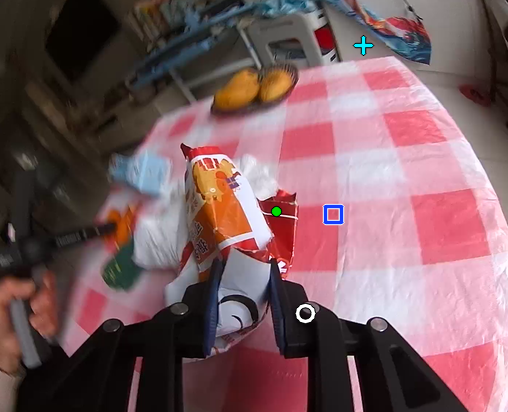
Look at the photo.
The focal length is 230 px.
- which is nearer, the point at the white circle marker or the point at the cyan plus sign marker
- the point at the white circle marker
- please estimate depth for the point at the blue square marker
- 16.0 cm
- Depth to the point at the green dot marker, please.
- 14.6 cm
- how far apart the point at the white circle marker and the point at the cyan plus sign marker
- 118.4 cm
